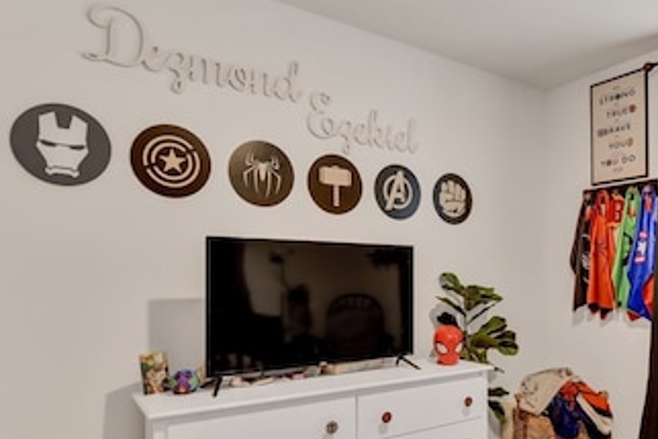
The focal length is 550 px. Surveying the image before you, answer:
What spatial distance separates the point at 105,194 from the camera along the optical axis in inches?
92.9

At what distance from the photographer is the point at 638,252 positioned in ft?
9.23

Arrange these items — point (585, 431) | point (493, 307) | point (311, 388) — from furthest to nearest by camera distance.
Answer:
point (493, 307)
point (585, 431)
point (311, 388)

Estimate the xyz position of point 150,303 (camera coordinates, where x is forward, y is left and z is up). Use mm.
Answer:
(2383, 685, -349)

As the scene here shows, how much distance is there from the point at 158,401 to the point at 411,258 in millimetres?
1268

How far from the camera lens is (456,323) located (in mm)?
3073

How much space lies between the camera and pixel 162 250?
2.43 meters

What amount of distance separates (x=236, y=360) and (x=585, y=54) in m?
2.50

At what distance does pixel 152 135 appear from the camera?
96.6 inches

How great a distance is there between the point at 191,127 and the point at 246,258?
624 mm

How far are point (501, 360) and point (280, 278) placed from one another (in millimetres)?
1672

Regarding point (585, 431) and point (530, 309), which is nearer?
point (585, 431)

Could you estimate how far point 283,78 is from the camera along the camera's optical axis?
2733 mm

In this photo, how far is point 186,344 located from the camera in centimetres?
242

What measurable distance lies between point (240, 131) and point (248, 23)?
50 centimetres

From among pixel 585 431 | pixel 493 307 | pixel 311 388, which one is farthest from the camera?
pixel 493 307

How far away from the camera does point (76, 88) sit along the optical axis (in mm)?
2357

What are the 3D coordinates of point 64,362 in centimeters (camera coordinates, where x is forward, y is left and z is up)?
(223, 94, -54)

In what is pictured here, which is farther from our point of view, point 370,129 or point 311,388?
point 370,129

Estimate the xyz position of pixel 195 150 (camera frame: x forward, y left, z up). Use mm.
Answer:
(2522, 527, 278)

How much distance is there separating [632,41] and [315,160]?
1831mm

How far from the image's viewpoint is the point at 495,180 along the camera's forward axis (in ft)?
11.1

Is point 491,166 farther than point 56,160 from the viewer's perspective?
Yes
